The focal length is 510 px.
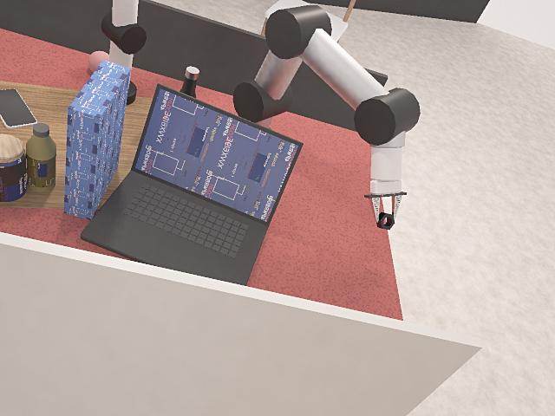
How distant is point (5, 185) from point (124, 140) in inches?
13.50

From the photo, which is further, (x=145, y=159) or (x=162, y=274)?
(x=145, y=159)

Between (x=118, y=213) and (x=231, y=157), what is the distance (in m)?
0.281

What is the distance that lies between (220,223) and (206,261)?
121 millimetres

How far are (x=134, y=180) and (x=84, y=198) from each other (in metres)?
0.166

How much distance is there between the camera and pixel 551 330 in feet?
8.074

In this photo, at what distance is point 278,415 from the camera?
1.086 metres

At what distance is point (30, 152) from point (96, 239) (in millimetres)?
217

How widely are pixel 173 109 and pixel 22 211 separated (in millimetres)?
381

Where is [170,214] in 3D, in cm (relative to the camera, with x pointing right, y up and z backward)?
(-24.1, -1.5, -114.7)

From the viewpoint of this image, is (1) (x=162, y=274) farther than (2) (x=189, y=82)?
No

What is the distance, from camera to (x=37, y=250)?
2.450 feet

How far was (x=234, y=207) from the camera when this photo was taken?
47.68 inches

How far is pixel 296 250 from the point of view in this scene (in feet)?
3.964

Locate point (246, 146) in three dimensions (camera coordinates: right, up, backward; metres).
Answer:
(-0.070, 0.139, -1.164)

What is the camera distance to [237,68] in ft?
5.529

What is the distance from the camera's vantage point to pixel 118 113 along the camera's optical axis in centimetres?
104.6

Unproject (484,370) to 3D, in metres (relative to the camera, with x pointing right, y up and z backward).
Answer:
(0.873, -0.686, -2.156)

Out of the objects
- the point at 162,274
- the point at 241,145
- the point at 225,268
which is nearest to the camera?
the point at 162,274

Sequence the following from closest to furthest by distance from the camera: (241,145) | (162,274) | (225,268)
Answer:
1. (162,274)
2. (225,268)
3. (241,145)

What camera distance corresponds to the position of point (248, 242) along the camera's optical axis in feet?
3.815

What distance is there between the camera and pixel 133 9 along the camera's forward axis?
4.007ft
